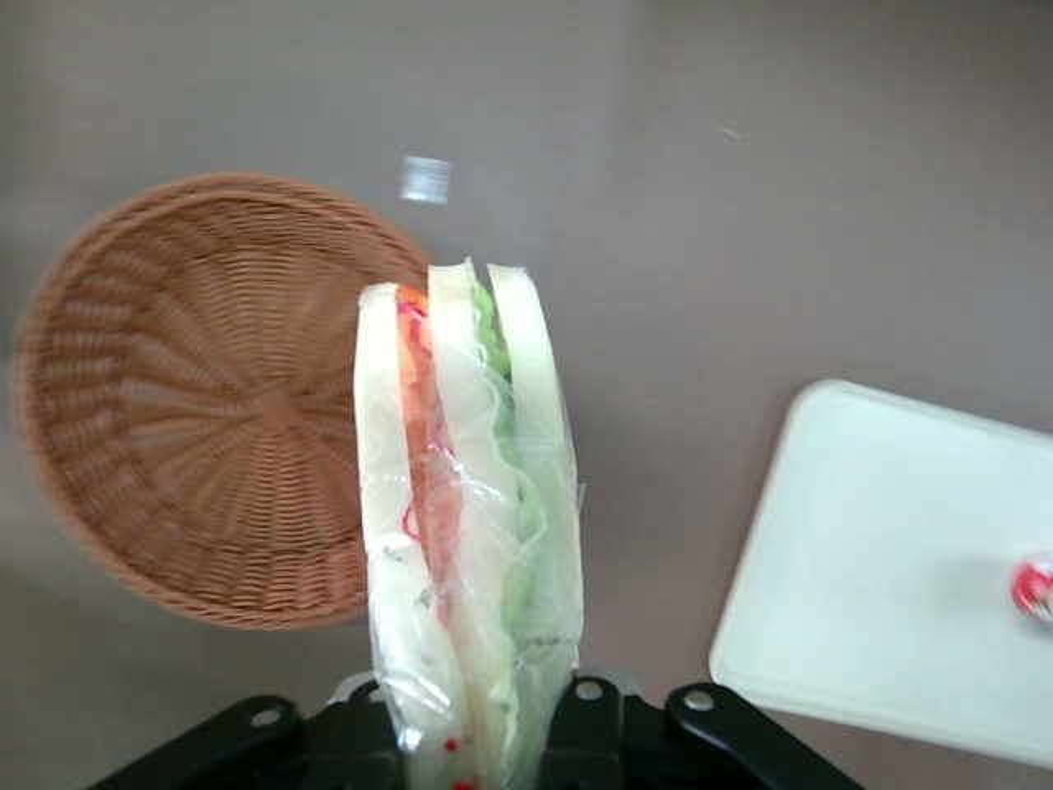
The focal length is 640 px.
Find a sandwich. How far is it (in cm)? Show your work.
Pixel: (469, 545)
Edge pixels: (362, 533), (577, 520)
Span in the image = √((577 − 362)² + (533 − 520)²) = 215 px
Real span ≈ 4.5 cm
Depth = focal length × real span ÷ span in the image = 640 × 4.5 ÷ 215 = 13.4 cm
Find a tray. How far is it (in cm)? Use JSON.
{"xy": [889, 576], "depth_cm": 50.7}
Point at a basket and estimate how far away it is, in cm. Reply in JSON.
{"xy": [183, 413], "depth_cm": 44.1}
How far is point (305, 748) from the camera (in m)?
0.108
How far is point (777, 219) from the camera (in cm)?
45.8
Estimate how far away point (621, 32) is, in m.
0.430
